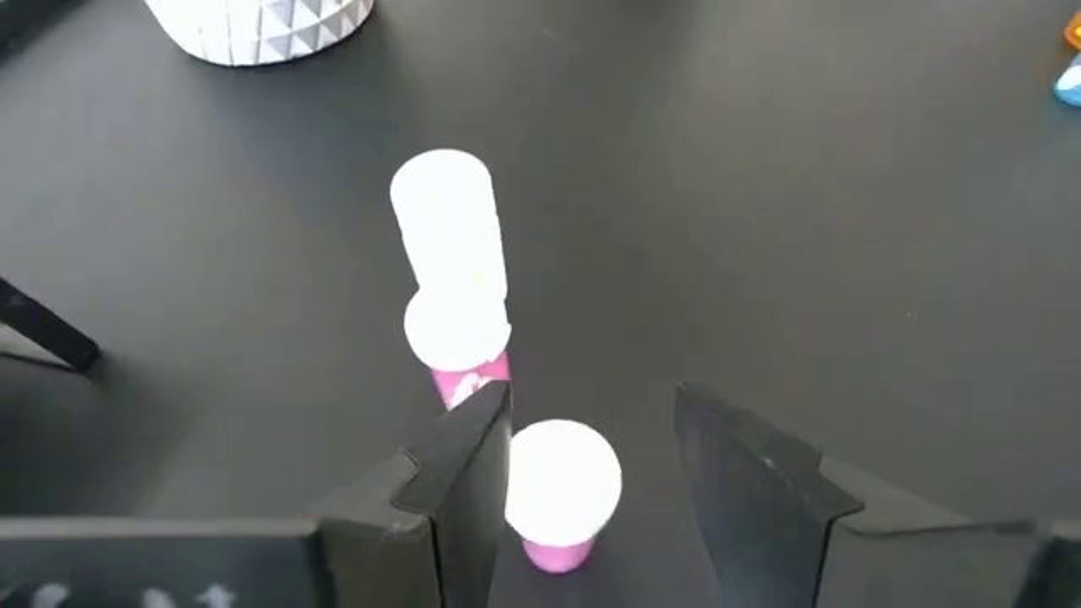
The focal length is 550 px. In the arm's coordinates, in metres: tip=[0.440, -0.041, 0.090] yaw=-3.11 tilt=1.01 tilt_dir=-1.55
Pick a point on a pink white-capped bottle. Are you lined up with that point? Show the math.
Pink white-capped bottle: pixel (558, 492)
Going straight down, the gripper lands at: (589, 441)
Gap right in the image ≈ -0.007 m
Gap up in the image ≈ -0.011 m
Image right, in the arm's axes = (cos(yaw), sin(yaw)) = (cos(-3.11), sin(-3.11)) = (-1.000, -0.032)
Image up, in the arm's axes = (-sin(yaw), cos(yaw)) = (0.032, -1.000)
Move = gap right * image right + gap up * image up = -0.007 * (-1.000, -0.032) + (-0.011) * (0.032, -1.000) = (0.007, 0.011) m
Goal = tip + move = (0.440, -0.041) + (0.007, 0.011) = (0.447, -0.030) m
Distance to move = sqrt(0.007^2 + 0.011^2) = 0.013 m
Lined up (within 0.02 m)? 0.013 < 0.02, so yes
